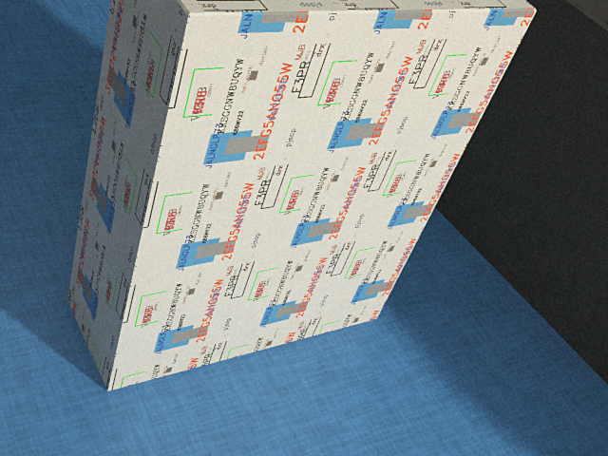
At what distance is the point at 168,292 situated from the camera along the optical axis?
0.359m

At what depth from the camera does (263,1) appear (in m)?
0.282

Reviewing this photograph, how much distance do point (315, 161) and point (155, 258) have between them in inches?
3.07

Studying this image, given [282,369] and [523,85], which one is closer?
[282,369]

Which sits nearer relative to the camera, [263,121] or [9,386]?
[263,121]

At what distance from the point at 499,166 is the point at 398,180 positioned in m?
0.158

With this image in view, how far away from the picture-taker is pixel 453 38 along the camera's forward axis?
1.096 ft

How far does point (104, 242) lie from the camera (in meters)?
0.361

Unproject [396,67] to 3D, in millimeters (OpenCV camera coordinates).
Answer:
(37, -64, 329)

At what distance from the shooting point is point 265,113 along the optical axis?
310 mm

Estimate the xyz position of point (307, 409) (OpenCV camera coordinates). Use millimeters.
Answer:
(2, 92, 417)

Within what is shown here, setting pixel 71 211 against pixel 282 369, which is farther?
pixel 71 211

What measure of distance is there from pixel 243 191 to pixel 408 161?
0.087 m

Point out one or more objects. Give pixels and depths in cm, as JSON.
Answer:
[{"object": "box", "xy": [269, 166], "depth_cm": 33.3}]

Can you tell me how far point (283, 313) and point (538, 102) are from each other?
0.203m

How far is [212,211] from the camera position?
1.099 ft

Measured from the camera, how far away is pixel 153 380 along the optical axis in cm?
40.3

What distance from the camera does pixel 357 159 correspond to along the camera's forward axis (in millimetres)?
359
